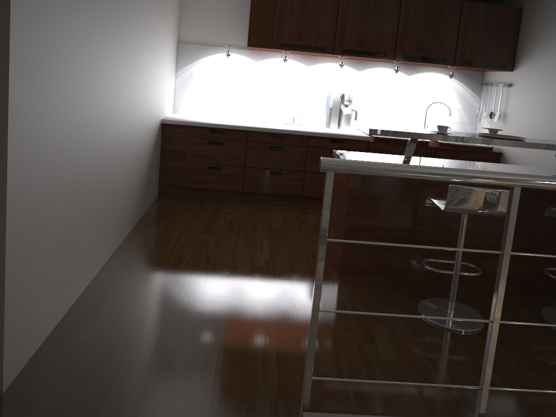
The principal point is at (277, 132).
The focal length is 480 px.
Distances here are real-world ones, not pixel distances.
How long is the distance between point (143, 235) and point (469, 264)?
7.83 feet

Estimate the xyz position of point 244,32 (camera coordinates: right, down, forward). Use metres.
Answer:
(-0.38, -1.12, 5.30)

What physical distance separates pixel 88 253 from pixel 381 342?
174cm

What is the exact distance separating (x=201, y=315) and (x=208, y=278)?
0.47 m

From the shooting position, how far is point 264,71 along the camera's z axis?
5345mm

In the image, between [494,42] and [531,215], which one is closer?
[531,215]

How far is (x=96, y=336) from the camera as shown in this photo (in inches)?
92.0

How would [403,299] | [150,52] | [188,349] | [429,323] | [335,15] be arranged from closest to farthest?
1. [188,349]
2. [429,323]
3. [403,299]
4. [150,52]
5. [335,15]

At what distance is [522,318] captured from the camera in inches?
115

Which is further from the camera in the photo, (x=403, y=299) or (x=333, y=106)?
(x=333, y=106)

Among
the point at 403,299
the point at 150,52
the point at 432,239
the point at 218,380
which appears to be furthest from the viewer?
the point at 150,52

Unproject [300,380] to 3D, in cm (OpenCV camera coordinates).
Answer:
(10, 112, 214)

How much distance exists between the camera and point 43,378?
200 cm

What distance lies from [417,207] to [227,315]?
1.44 metres

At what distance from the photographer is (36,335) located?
217 cm

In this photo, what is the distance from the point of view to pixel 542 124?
14.1 ft

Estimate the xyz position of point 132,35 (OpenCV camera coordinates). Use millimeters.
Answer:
(-1032, -690, 3366)

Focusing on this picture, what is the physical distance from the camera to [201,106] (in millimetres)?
5365

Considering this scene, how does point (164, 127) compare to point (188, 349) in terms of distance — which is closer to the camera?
point (188, 349)

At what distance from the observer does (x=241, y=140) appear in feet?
15.7

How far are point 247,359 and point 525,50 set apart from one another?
3987mm

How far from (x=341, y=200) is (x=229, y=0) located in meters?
2.87

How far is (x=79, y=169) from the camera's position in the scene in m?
2.54
